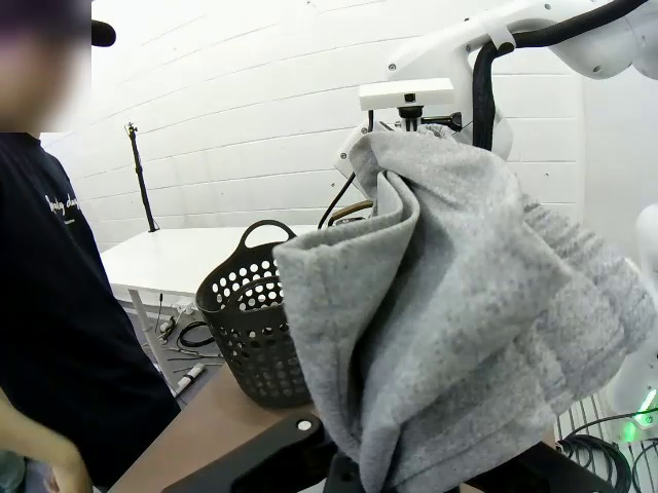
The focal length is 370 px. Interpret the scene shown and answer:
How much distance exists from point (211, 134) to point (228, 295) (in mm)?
1644

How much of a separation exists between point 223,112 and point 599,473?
2.183 m

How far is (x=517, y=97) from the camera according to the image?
1.423m

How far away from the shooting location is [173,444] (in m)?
0.498

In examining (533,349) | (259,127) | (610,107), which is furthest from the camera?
(259,127)

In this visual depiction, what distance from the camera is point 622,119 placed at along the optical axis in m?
1.240

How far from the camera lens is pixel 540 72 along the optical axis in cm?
134.1

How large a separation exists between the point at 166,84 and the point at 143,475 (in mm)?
2215

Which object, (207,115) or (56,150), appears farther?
(56,150)

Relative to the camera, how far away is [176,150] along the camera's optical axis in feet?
7.020

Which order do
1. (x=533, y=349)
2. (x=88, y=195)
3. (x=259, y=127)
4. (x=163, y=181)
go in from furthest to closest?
(x=88, y=195)
(x=163, y=181)
(x=259, y=127)
(x=533, y=349)

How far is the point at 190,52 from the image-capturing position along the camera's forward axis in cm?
187.8

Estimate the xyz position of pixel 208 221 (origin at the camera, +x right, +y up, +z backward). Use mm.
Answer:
(-745, 184, -2221)

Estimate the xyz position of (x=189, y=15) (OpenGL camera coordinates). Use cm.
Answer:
(-82.0, 139.2, -178.4)

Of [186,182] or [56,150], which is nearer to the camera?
[186,182]

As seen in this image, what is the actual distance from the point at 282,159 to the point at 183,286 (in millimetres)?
1037

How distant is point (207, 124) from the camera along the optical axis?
200.4 centimetres

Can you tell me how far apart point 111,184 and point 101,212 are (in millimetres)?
327

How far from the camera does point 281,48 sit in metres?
1.710

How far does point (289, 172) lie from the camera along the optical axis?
6.345 feet

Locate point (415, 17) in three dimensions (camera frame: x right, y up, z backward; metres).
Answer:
(0.407, 1.083, -1.459)

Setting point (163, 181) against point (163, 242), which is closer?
point (163, 242)

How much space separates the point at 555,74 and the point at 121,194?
284.1 centimetres
